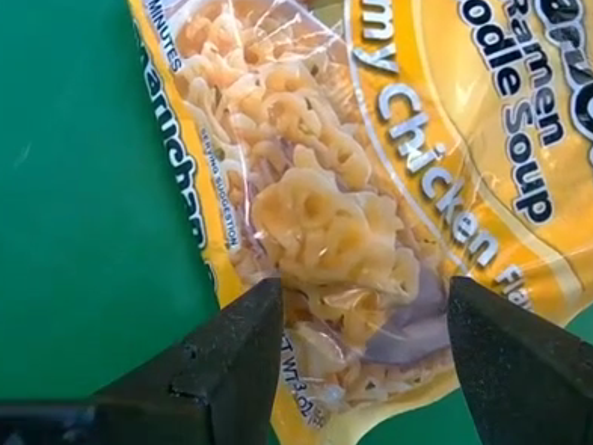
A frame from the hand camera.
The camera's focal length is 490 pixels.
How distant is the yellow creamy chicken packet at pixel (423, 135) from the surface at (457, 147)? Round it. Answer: 1 cm
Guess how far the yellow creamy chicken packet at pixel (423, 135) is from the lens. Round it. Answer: 12 cm
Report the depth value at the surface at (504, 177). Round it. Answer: 12 cm
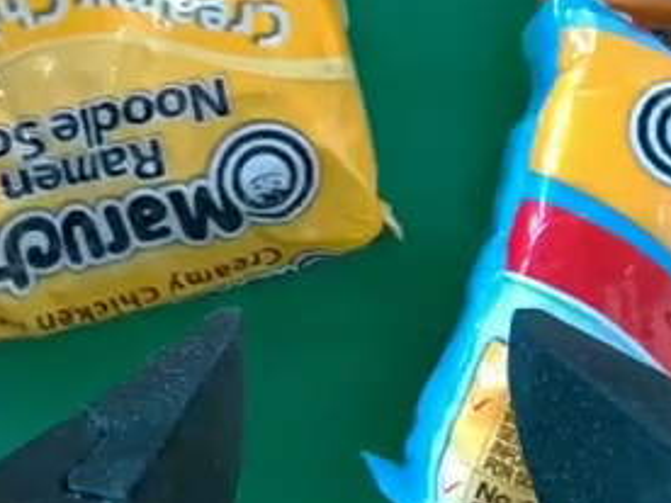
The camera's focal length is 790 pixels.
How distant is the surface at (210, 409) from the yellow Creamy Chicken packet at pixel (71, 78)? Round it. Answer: 10 cm
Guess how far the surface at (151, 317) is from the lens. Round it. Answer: 19 cm
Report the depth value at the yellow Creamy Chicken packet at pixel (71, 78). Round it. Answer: 16 cm
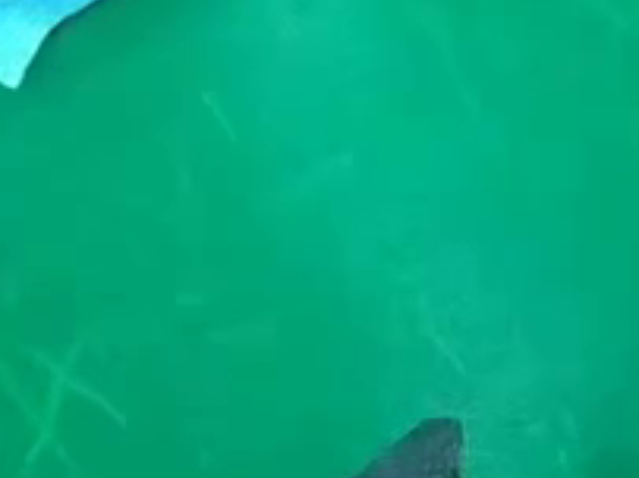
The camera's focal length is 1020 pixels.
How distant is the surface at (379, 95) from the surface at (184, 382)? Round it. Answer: 6 cm
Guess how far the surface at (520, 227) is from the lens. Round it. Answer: 18 cm
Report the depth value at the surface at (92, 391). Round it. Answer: 20 cm
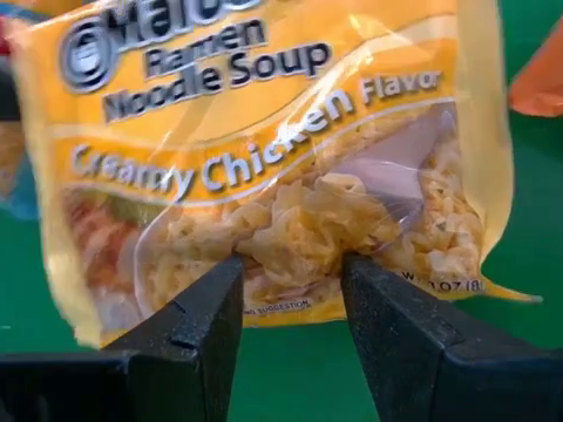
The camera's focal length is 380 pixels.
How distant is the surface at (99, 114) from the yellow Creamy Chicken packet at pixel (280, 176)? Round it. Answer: 6 cm
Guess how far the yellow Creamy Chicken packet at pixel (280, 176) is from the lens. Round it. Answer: 10 cm
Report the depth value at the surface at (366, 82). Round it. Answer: 10 cm
